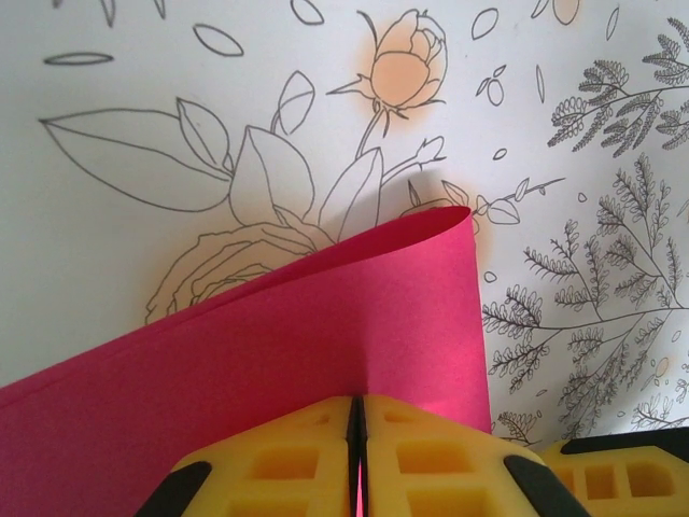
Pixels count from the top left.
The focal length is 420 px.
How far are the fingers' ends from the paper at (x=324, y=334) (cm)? ~2.3 cm.
